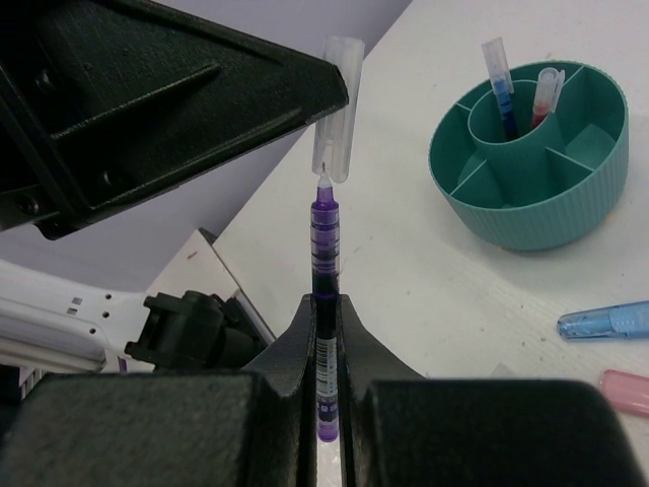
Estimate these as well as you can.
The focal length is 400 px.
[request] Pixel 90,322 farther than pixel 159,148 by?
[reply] 0.259 meters
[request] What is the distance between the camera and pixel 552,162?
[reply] 0.307 meters
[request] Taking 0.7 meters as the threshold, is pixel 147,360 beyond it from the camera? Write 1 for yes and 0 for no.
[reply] 0
